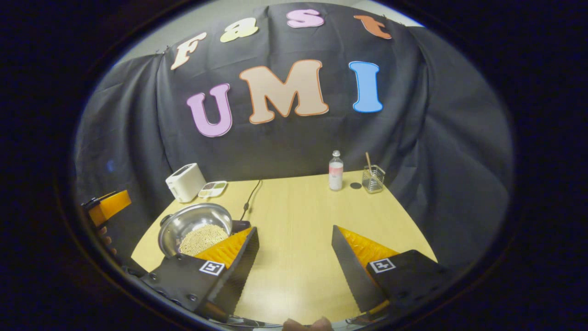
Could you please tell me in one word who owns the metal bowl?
Unknown

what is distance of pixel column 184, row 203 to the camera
around 59.8 centimetres

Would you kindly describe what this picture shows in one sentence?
A fisheye view shows a gripper with orange-lined jaws over a light wooden table holding a metal bowl, a bottle and a few other items, with large colourful letters on a dark curtain behind.

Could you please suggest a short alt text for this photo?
A robotic gripper reaches over a wooden table in front of a black curtain with colourful letters.

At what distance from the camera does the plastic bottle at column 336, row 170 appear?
around 60.9 centimetres

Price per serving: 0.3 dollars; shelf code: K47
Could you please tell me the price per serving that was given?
The price per serving is 0.3 dollars.

